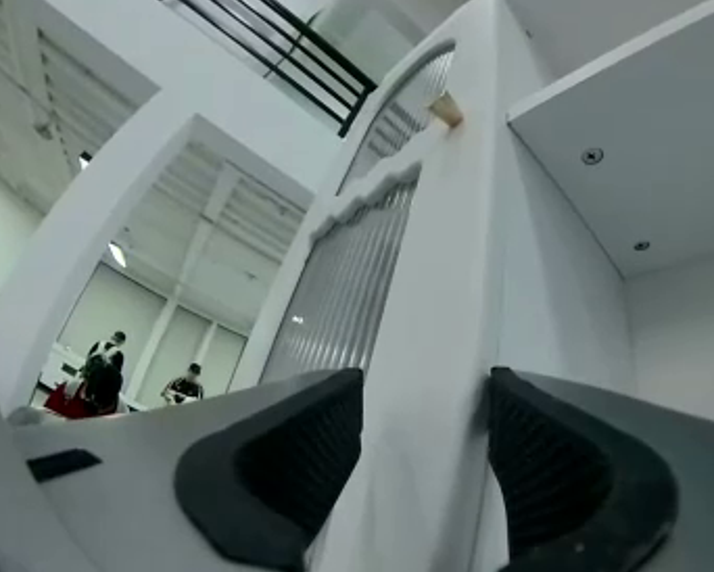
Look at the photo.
the surface at x=230, y=203 camera distance	97.3 in.
z offset the surface at x=339, y=322 from the surface at x=537, y=278	3.2 in.
camera range to the surface at x=310, y=34	80.7 in.
additional distance the surface at x=485, y=341 beyond the surface at x=220, y=401	0.8 in.
the surface at x=600, y=170 z-depth	6.5 in.
